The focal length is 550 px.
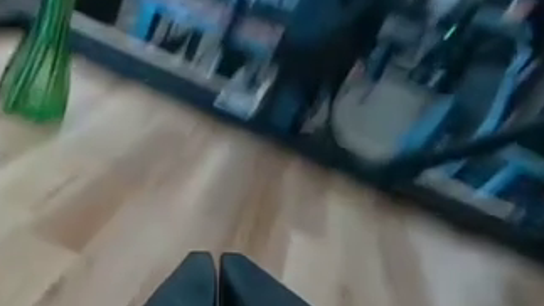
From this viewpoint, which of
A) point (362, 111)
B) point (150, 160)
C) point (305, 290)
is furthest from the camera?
point (362, 111)

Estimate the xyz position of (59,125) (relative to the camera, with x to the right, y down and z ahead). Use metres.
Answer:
(-0.196, -0.026, 0.482)

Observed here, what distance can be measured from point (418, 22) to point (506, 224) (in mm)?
309

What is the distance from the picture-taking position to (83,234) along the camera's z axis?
34.9 centimetres

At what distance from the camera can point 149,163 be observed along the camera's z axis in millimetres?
489

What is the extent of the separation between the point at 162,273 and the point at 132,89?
35.6cm

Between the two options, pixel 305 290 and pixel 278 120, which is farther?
pixel 278 120

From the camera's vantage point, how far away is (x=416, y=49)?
1.760 ft

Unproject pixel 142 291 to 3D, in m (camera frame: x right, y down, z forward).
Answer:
(-0.080, 0.086, 0.325)

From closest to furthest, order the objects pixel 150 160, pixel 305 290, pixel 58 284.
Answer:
1. pixel 58 284
2. pixel 305 290
3. pixel 150 160

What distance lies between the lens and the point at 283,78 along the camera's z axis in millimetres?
675

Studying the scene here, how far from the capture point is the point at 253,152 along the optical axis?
2.078 feet

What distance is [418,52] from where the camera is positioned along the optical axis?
0.538 m

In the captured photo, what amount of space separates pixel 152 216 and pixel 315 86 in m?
0.320

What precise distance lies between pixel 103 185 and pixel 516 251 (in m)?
0.514

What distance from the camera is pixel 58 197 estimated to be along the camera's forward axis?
0.375 metres

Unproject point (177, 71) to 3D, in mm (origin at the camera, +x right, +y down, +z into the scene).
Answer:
(-127, -108, 722)

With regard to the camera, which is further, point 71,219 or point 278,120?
point 278,120

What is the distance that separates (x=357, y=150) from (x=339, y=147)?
23 millimetres

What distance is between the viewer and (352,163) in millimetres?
695

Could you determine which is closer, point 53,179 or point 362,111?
point 53,179

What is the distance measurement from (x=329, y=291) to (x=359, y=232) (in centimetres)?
13.6

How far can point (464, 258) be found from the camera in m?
0.612
